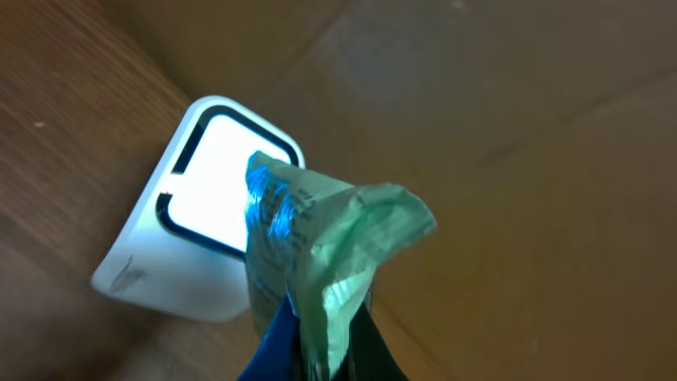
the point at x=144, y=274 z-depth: 19.0 centimetres
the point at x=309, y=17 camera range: 23.9 centimetres
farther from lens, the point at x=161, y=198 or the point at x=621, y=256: the point at x=621, y=256
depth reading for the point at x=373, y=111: 25.8 centimetres
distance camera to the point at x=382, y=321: 34.7 centimetres
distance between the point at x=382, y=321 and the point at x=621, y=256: 20.7 centimetres
